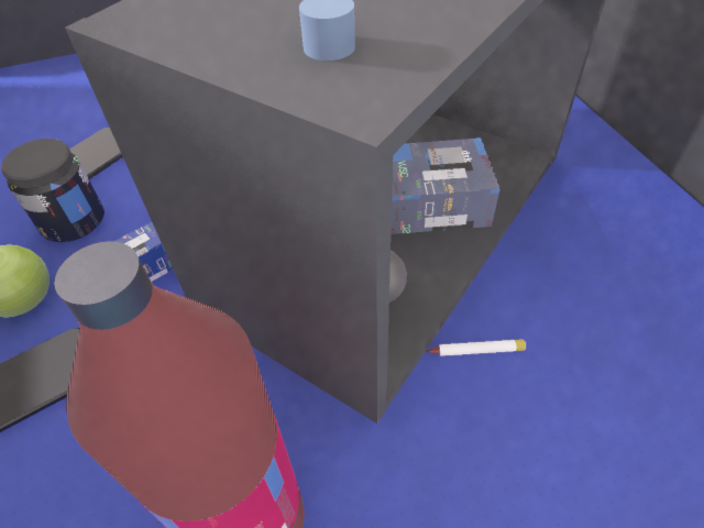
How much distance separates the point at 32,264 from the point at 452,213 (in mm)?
441

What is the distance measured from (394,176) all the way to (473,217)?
0.325ft

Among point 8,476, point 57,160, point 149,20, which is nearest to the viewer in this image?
point 149,20

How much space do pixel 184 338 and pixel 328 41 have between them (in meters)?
0.18

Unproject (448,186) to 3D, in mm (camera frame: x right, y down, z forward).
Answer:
(102, -82, 575)

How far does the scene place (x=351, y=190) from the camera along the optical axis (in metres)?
0.28

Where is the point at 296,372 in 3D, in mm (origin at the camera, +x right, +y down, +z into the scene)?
(-53, 103, 515)

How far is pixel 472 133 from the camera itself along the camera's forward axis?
2.385 ft

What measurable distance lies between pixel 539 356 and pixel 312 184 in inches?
12.90

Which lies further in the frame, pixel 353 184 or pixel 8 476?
pixel 8 476

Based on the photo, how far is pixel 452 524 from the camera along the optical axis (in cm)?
42.7

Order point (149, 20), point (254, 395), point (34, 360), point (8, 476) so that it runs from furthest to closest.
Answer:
point (34, 360)
point (8, 476)
point (149, 20)
point (254, 395)

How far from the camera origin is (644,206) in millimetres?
648

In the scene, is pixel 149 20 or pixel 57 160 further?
pixel 57 160

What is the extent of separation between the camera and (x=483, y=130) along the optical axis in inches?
28.64

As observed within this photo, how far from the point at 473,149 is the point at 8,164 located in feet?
1.67

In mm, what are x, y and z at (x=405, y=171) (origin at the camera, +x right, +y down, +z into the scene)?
(58, -102, 593)

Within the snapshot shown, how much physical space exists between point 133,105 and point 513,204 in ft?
1.43

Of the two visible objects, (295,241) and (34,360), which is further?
(34,360)

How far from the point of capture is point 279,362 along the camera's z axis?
52.4 cm

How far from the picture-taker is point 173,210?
432mm

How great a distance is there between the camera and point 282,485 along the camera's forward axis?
0.34m

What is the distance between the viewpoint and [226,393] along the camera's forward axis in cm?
24.0
